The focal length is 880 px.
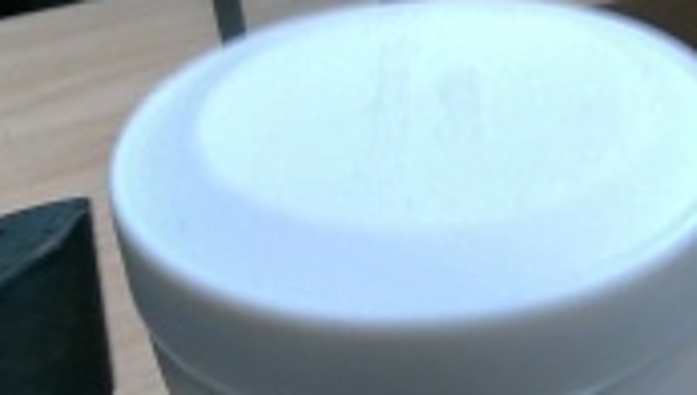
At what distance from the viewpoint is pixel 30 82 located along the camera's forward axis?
0.360 metres

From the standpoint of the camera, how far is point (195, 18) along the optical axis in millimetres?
405

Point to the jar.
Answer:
[425,308]

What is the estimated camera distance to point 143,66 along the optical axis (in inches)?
14.28

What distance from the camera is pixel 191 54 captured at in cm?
36.9
